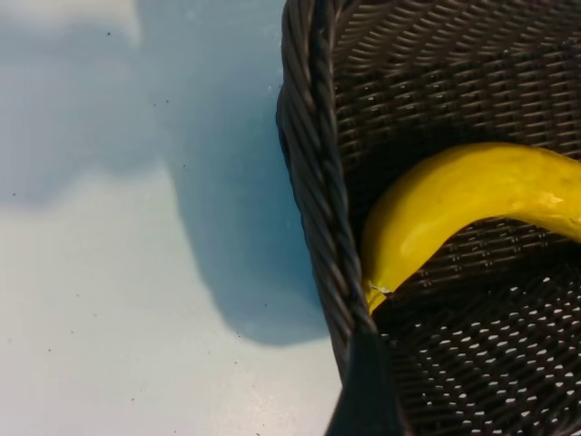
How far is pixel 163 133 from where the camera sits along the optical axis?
206 millimetres

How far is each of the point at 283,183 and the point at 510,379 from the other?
134 mm

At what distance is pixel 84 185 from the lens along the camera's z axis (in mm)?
194

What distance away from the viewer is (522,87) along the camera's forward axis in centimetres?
23.1

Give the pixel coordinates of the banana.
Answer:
(455, 201)

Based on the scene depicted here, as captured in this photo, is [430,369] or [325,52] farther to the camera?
[430,369]

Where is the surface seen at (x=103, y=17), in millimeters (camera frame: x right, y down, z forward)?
(-81, -79, 198)

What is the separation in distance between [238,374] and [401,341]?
0.253ft

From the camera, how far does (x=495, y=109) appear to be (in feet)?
0.752

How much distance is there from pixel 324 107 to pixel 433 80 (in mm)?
99

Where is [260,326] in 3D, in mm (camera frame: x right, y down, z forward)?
(-16, 56, 219)

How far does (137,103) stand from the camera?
0.663 ft

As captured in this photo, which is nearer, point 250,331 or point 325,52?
point 325,52

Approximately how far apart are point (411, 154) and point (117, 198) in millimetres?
133

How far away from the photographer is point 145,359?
0.659 feet

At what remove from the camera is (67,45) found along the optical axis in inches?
7.59

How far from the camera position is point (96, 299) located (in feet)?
0.638

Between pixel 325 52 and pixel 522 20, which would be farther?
pixel 522 20
